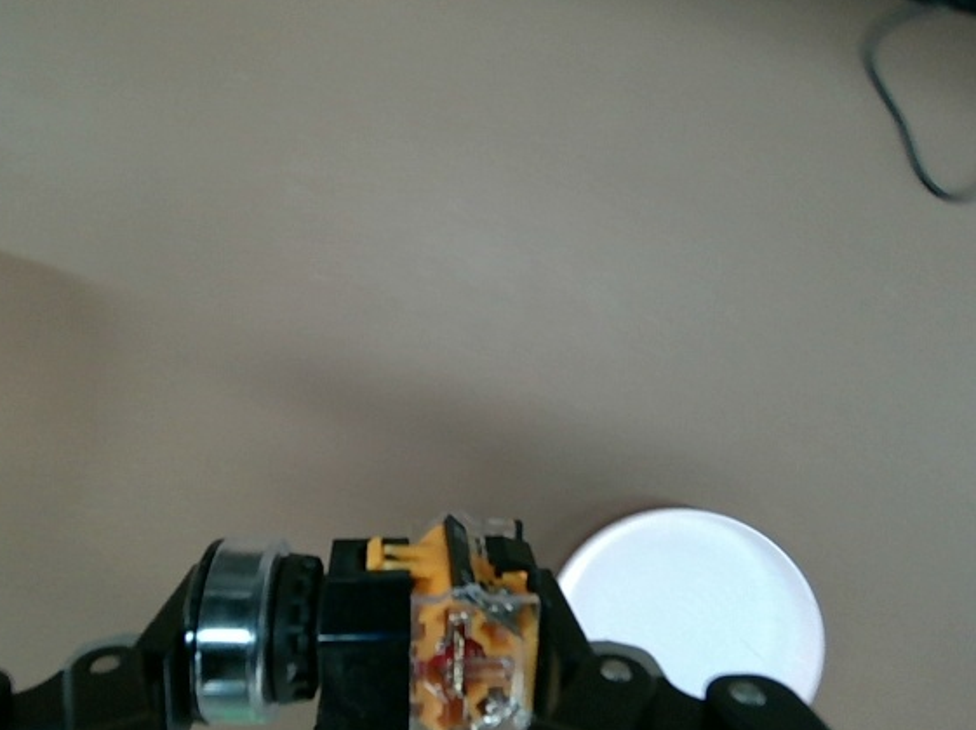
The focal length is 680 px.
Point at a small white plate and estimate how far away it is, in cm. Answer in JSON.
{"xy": [688, 584], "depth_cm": 47.7}
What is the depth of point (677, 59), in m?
0.470
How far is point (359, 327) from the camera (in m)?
0.500
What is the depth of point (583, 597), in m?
0.483
